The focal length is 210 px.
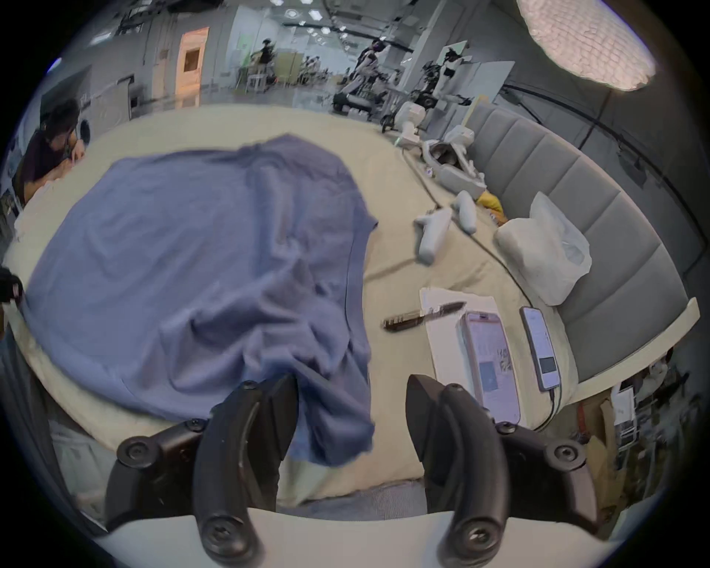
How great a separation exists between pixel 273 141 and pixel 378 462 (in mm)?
510

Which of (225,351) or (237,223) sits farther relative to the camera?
(237,223)

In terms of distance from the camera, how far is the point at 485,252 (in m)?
0.39

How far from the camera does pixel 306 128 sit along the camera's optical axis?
1.717 feet

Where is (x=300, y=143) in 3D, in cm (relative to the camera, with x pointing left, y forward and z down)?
(10.9, 35.1, -28.3)

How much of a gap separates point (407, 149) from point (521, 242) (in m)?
0.53

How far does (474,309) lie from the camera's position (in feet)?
0.90

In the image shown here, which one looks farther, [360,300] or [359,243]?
[359,243]

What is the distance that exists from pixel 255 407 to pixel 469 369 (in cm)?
23.7

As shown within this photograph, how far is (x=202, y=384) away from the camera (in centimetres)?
13.1

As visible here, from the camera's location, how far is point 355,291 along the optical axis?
22.8 cm

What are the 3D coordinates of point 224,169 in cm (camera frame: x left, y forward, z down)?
(23.7, 29.6, -20.8)

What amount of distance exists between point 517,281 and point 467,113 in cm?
92.9

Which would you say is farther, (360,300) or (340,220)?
(340,220)

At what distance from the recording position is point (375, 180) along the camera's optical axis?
407 millimetres

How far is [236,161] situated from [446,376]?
0.48m

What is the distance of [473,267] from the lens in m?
0.34

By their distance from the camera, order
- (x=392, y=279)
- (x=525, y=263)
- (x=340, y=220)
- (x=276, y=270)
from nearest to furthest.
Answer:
1. (x=276, y=270)
2. (x=392, y=279)
3. (x=340, y=220)
4. (x=525, y=263)

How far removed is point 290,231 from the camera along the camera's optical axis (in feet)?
0.81

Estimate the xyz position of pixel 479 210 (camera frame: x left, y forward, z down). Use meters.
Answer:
(-0.358, 0.514, -0.214)

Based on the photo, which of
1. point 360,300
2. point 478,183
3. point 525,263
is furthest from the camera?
point 478,183

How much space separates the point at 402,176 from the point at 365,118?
312.3 centimetres

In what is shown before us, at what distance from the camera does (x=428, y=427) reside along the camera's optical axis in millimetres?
77
